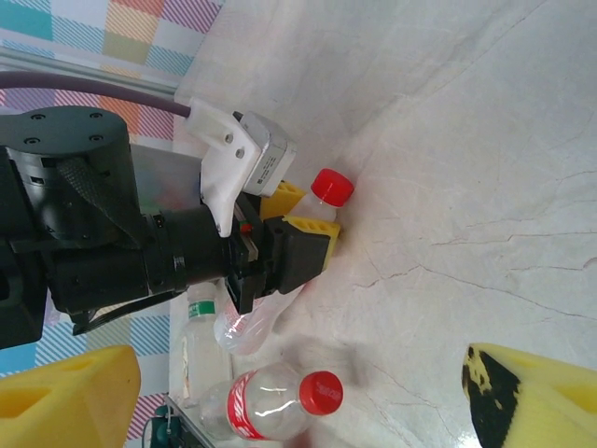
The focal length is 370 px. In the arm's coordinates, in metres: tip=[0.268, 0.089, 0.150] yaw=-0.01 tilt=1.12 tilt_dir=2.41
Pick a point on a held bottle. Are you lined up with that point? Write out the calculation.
Held bottle: pixel (256, 322)
Spot straight below the gripper: (557, 327)
Offset right in the image ~ -0.234 m
Offset up in the image ~ -0.011 m
Image right, in the arm's axes = (cos(yaw), sin(yaw)) = (cos(-0.01), sin(-0.01)) = (1.000, -0.010)
Image up, in the arm's axes = (-sin(yaw), cos(yaw)) = (0.010, 1.000)
Move = offset right * image right + offset up * image up = -0.234 * (1.000, -0.010) + (-0.011) * (0.010, 1.000) = (-0.234, -0.009) m
Goal = tip + move = (0.268, 0.089) + (-0.234, -0.009) = (0.034, 0.080) m
Length of the move = sqrt((-0.234)**2 + (-0.009)**2) = 0.234 m
Lined up (within 0.02 m)? 0.234 >= 0.02, so no
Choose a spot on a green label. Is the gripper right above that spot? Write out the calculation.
Green label: pixel (201, 308)
Spot straight below the gripper: (557, 327)
Offset right in the image ~ -0.426 m
Offset up in the image ~ -0.005 m (measured parallel to the ground, though from here the point appears above the landing spot)
Image right, in the arm's axes = (cos(yaw), sin(yaw)) = (cos(-0.01), sin(-0.01)) = (1.000, -0.010)
Image up, in the arm's axes = (-sin(yaw), cos(yaw)) = (0.010, 1.000)
Move = offset right * image right + offset up * image up = -0.426 * (1.000, -0.010) + (-0.005) * (0.010, 1.000) = (-0.426, -0.001) m
Goal = tip + move = (0.268, 0.089) + (-0.426, -0.001) = (-0.158, 0.088) m
Length of the move = sqrt((-0.426)**2 + (-0.001)**2) = 0.426 m
Lined up (within 0.02 m)? 0.426 >= 0.02, so no
